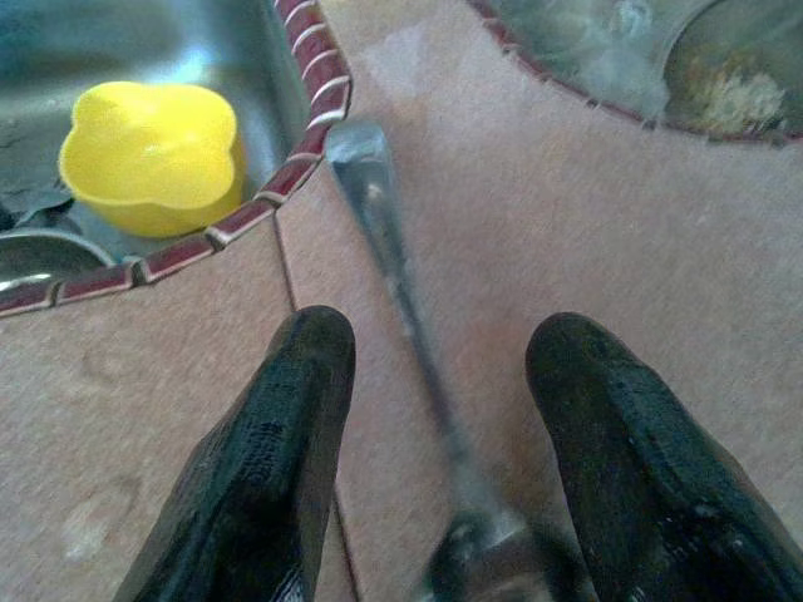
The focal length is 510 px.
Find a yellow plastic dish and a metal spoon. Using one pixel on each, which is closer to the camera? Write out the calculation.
Yellow plastic dish: at (152, 156), depth ≈ 31.0 cm
Metal spoon: at (486, 558), depth ≈ 9.9 cm
Comparison: 9.9 < 31.0
Closer: metal spoon
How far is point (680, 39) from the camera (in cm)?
38.0
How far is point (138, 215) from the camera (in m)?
0.293
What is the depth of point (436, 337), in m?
0.126
